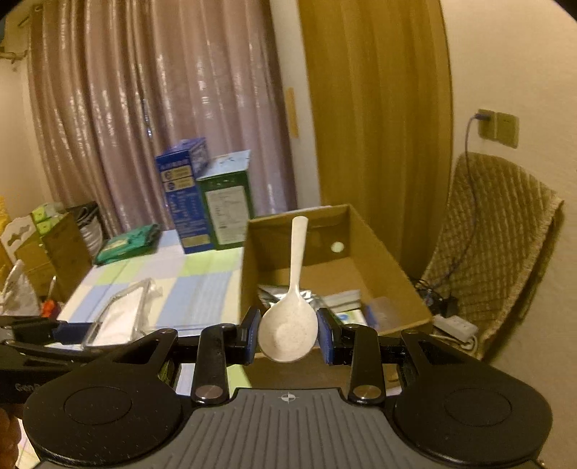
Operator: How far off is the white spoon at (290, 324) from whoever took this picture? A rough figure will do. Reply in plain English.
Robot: From where the picture was taken, the white spoon at (290, 324) is about 6 in away.
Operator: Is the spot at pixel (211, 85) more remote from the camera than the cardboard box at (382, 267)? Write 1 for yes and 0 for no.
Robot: 1
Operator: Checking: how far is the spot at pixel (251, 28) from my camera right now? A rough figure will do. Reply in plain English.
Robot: The estimated depth of the spot at pixel (251, 28) from the camera is 44 in.
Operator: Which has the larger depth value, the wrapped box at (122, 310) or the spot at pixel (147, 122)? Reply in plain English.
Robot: Looking at the wrapped box at (122, 310) and the spot at pixel (147, 122), the one further back is the spot at pixel (147, 122).
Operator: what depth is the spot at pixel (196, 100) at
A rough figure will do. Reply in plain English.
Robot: Seen from the camera, the spot at pixel (196, 100) lies at a depth of 53 in.
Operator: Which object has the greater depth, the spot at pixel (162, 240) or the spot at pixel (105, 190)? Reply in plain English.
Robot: In terms of distance to the camera, between the spot at pixel (162, 240) and the spot at pixel (105, 190) the larger belongs to the spot at pixel (105, 190).
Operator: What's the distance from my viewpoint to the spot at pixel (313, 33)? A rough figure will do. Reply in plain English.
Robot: The spot at pixel (313, 33) appears at a camera distance of 23 in.
